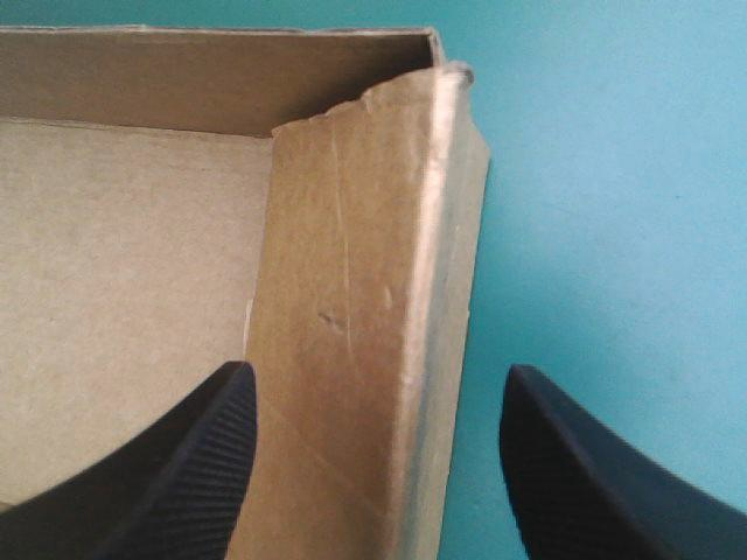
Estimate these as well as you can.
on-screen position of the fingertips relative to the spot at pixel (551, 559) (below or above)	above
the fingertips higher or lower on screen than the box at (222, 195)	lower
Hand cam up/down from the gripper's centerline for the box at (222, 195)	up
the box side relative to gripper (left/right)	left
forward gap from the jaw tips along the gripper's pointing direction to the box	0.124 meters
